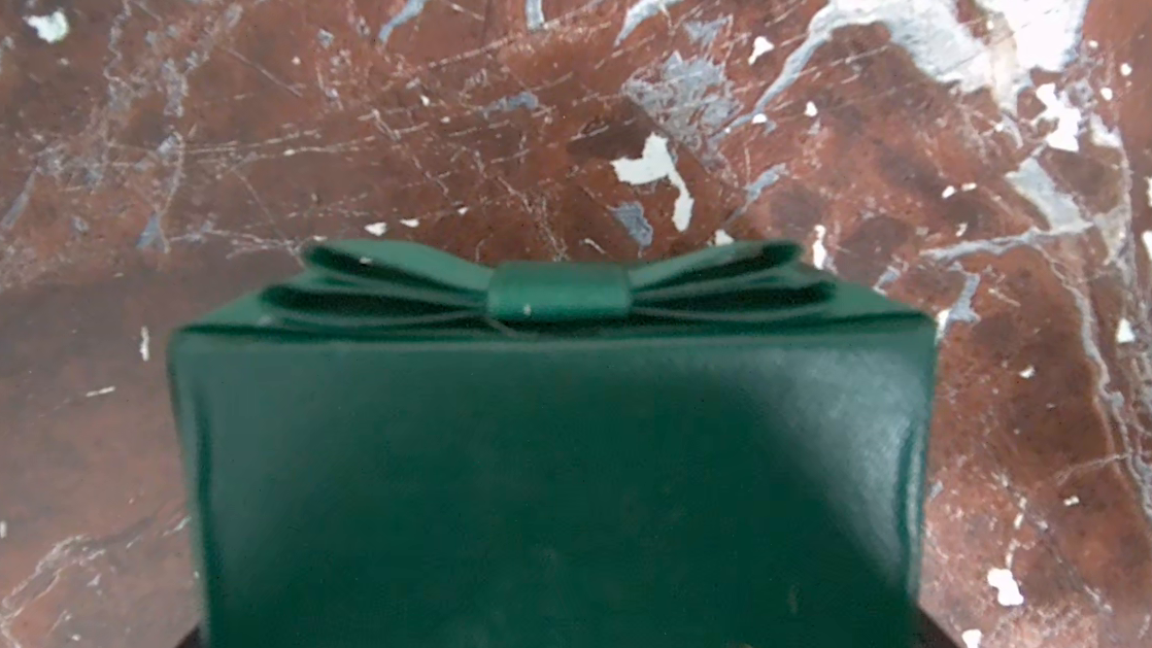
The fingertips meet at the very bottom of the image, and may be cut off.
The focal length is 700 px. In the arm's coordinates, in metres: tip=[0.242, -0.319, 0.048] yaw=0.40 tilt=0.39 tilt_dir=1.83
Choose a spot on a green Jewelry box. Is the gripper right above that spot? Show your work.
Green Jewelry box: at (557, 491)
Going straight down, the gripper lands at: (583, 635)
Offset right in the image ≈ -0.004 m
Offset up in the image ≈ 0.027 m
Image right, in the arm's axes = (cos(yaw), sin(yaw)) = (cos(0.40), sin(0.40)) = (0.921, 0.389)
Image up, in the arm's axes = (-sin(yaw), cos(yaw)) = (-0.389, 0.921)
Move = offset right × image right + offset up × image up = -0.004 × (0.921, 0.389) + 0.027 × (-0.389, 0.921) = (-0.014, 0.023) m
New position = tip + move = (0.242, -0.319) + (-0.014, 0.023) = (0.228, -0.296) m
Distance to move = √((-0.014)² + 0.023²) = 0.027 m
Lined up (within 0.02 m)? 0.027 ≥ 0.02, so no
